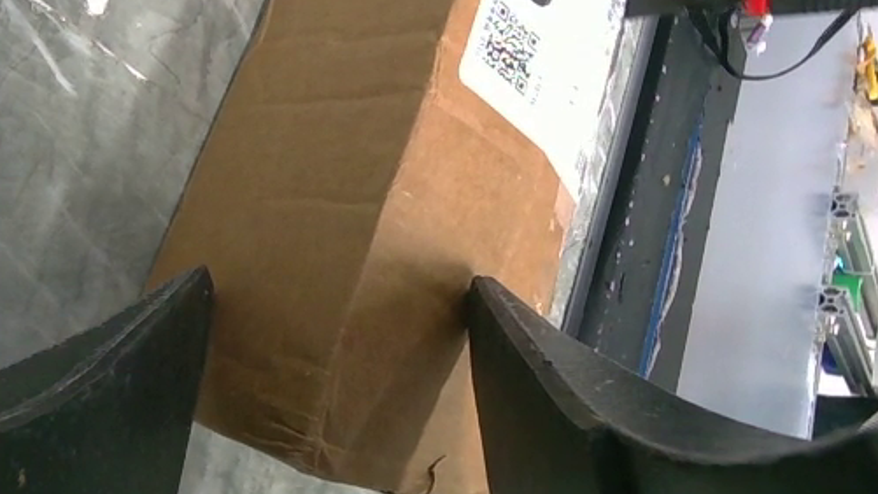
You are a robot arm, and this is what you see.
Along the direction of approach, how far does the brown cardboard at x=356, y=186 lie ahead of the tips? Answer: About 1.0 cm.
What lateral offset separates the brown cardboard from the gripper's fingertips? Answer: 0.4 cm to the right.
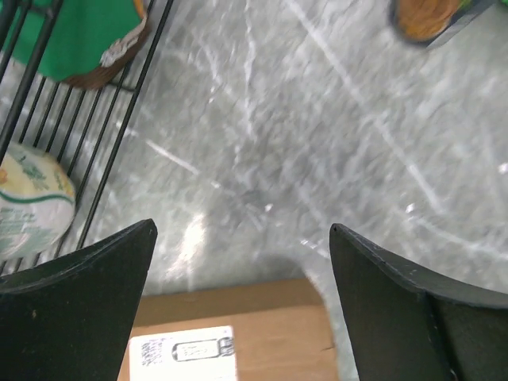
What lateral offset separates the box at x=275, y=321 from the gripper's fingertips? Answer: 2.3 cm to the right.
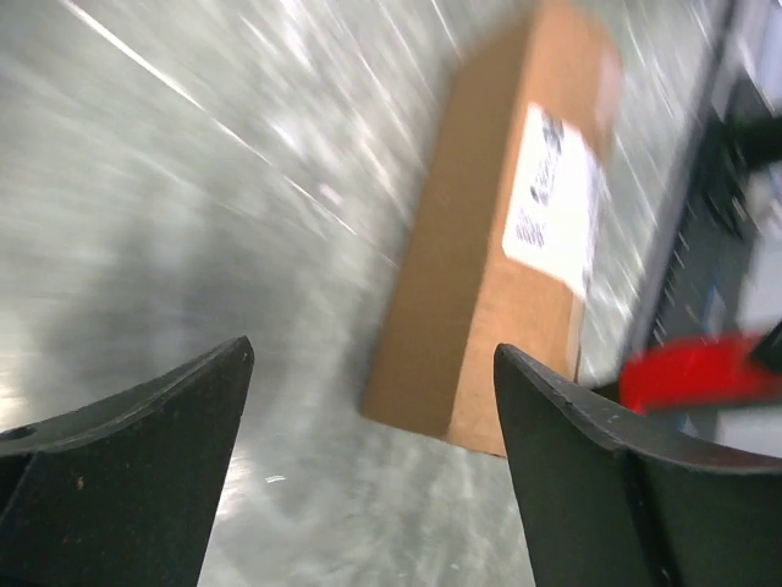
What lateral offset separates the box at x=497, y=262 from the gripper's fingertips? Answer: 5.2 cm to the right.
